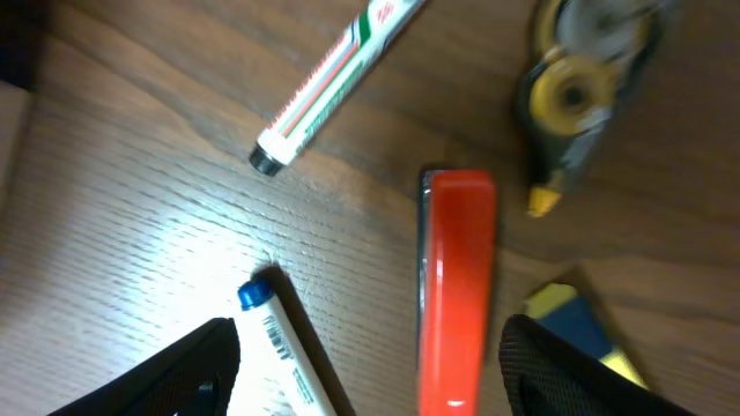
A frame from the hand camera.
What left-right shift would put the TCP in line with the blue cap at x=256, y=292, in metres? left by 0.046
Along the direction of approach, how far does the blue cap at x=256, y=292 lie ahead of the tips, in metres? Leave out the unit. 0.054
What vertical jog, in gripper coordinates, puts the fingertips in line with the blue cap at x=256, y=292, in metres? down by 0.026
